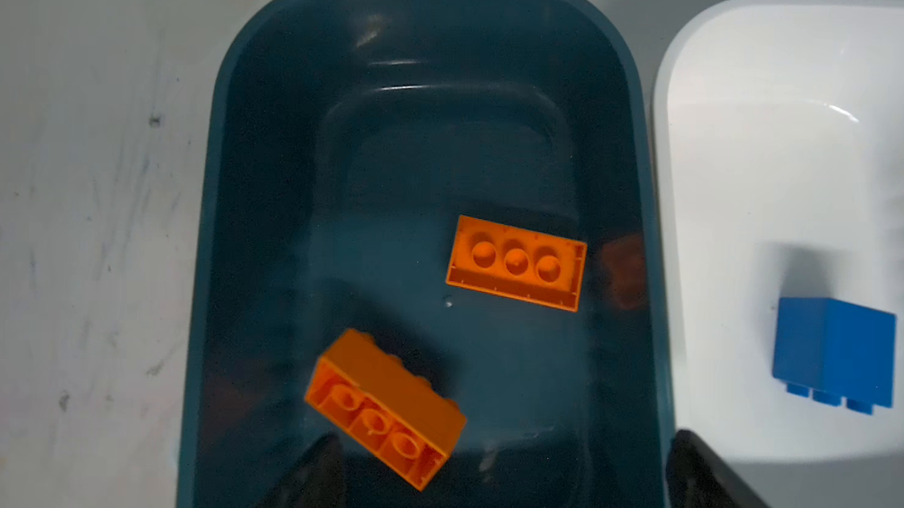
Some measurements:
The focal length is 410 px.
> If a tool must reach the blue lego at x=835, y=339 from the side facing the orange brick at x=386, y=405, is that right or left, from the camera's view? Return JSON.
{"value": "left"}
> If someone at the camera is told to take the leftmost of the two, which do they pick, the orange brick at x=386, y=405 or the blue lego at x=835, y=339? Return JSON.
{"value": "the orange brick"}
